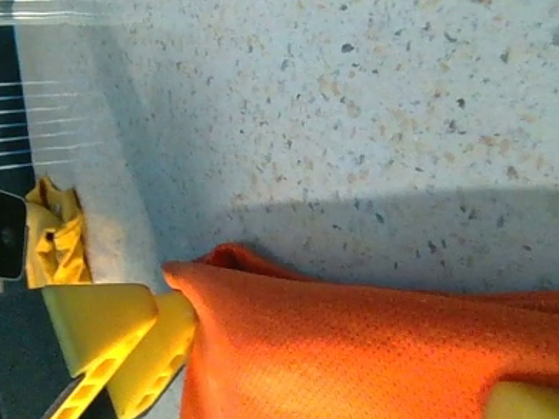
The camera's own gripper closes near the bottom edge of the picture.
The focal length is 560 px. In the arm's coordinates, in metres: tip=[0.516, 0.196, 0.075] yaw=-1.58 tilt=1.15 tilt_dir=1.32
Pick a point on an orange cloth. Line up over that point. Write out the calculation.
Orange cloth: pixel (382, 399)
Spot straight below the gripper: (396, 357)
Gap right in the picture ≈ -0.003 m
Gap up in the picture ≈ -0.012 m
Picture right, in the arm's axes = (cos(yaw), sin(yaw)) = (cos(-1.58), sin(-1.58)) = (-0.009, -1.000)
Picture up, in the arm's axes = (-sin(yaw), cos(yaw)) = (1.000, -0.009)
Move = gap right × picture right + gap up × picture up = -0.003 × (-0.009, -1.000) + (-0.012) × (1.000, -0.009) = (-0.012, 0.003) m
Goal = tip + move = (0.516, 0.196) + (-0.012, 0.003) = (0.504, 0.199) m
Length of the move = √((-0.012)² + 0.003²) = 0.012 m
Already lined up (within 0.02 m)? 0.012 < 0.02, so yes
